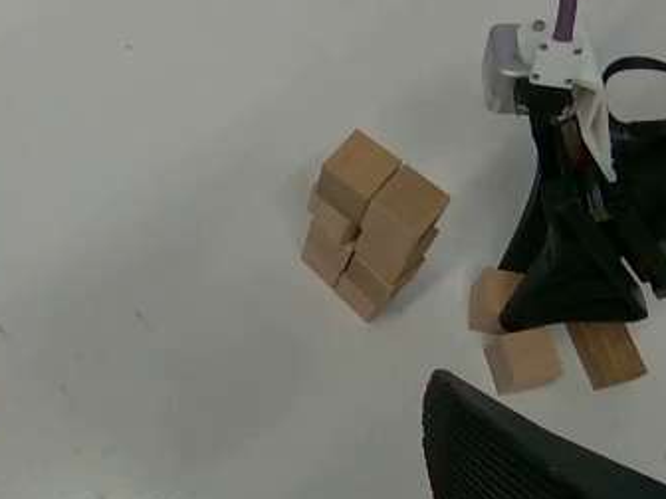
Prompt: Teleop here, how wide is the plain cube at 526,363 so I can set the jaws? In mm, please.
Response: Approximately 40 mm

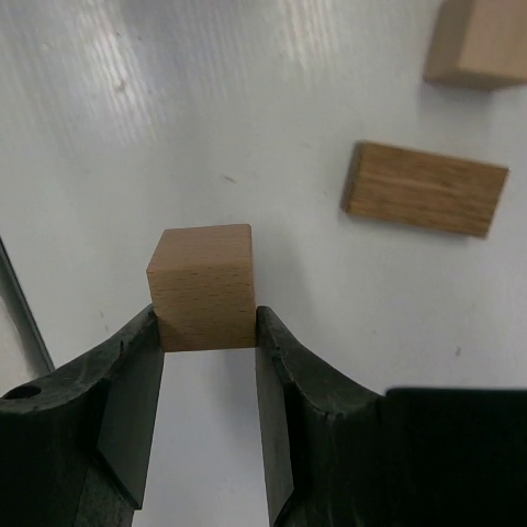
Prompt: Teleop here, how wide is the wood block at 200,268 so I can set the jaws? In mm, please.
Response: Approximately 31 mm

